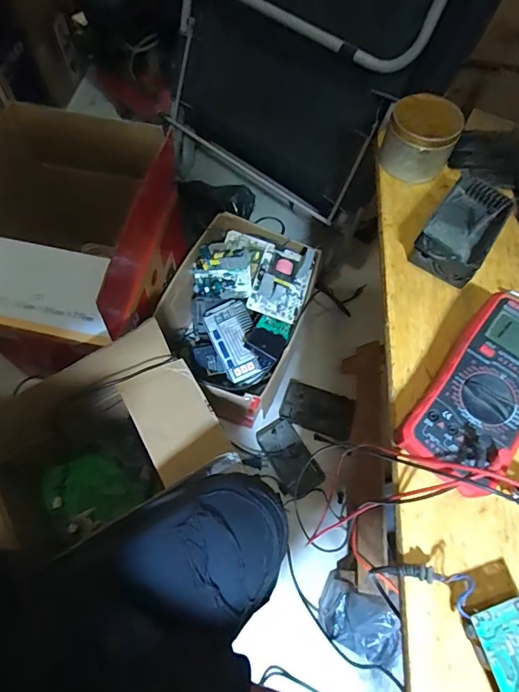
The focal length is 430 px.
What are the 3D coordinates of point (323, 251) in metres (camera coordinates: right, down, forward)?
(0.140, -0.207, 0.950)

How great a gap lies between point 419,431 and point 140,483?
51.2cm

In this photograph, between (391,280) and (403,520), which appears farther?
(391,280)

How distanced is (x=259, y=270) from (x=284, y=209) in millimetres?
367

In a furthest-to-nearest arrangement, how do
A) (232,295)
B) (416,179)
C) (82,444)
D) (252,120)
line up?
(252,120) > (232,295) > (82,444) > (416,179)

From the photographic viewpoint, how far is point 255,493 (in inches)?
18.09

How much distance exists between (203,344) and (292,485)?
34.0 centimetres

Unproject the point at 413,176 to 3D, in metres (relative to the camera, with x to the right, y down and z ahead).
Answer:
(0.189, -0.208, 0.533)

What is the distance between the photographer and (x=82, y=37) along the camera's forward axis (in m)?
1.24

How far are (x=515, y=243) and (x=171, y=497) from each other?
1.625 ft

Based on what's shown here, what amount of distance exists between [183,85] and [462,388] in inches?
36.52

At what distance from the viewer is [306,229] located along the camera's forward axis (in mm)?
1195

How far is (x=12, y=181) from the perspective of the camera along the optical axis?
88.0 centimetres

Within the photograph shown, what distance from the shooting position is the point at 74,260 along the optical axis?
0.72 meters

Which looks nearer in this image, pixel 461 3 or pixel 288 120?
pixel 461 3

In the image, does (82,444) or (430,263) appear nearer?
(430,263)

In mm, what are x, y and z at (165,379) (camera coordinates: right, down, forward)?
(-147, 52, 678)

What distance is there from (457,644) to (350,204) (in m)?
0.75

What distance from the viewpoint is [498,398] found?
37.9 centimetres

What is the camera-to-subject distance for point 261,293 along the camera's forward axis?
0.86 m

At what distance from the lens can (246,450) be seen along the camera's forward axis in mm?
929

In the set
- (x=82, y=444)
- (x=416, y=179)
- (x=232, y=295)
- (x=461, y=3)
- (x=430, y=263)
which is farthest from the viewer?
(x=232, y=295)

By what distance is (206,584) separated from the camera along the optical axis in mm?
405
